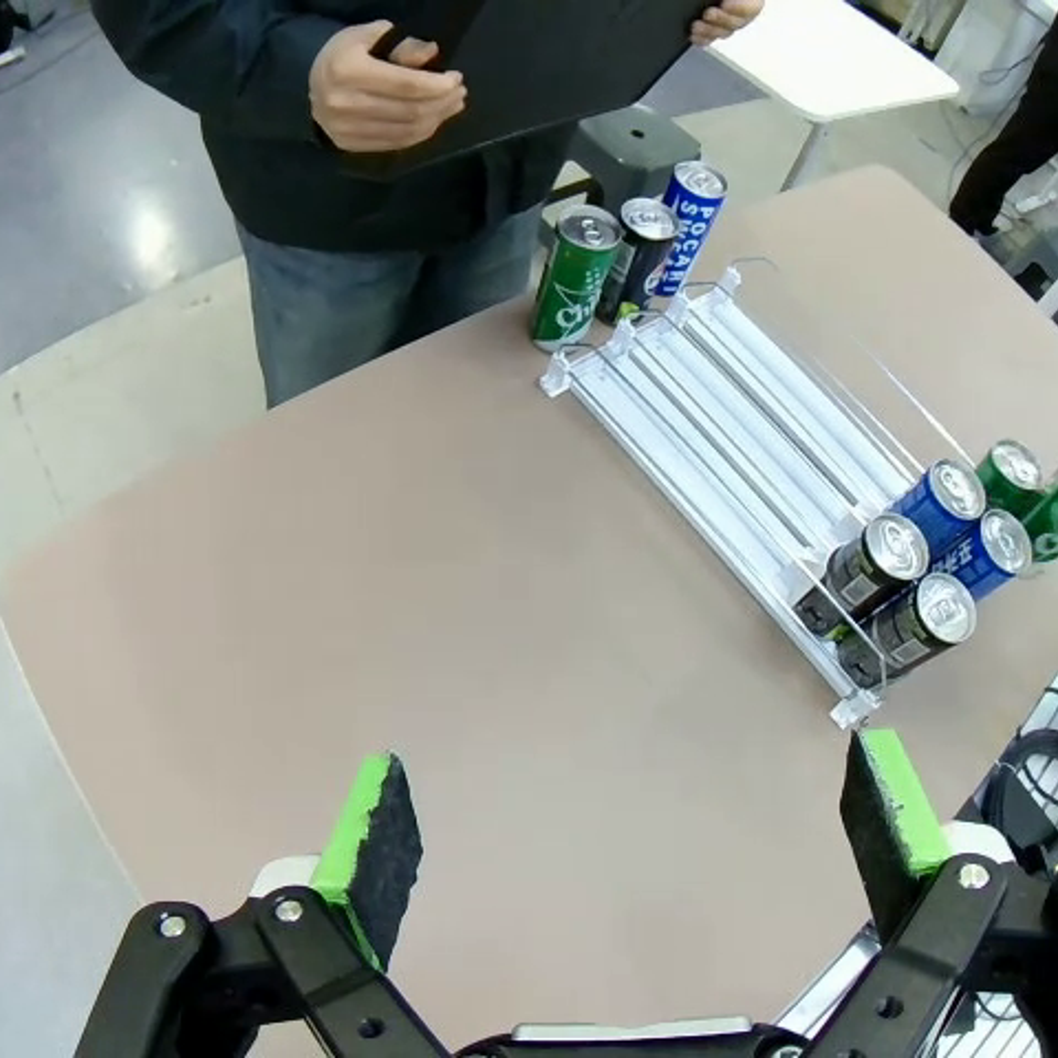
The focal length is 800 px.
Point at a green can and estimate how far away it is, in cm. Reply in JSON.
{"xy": [591, 232], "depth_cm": 59.2}
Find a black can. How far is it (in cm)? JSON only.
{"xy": [889, 552], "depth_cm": 51.9}
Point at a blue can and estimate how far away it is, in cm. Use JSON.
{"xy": [693, 197], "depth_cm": 64.6}
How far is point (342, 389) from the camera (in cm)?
62.6
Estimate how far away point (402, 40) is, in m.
0.41
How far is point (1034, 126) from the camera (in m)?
1.83
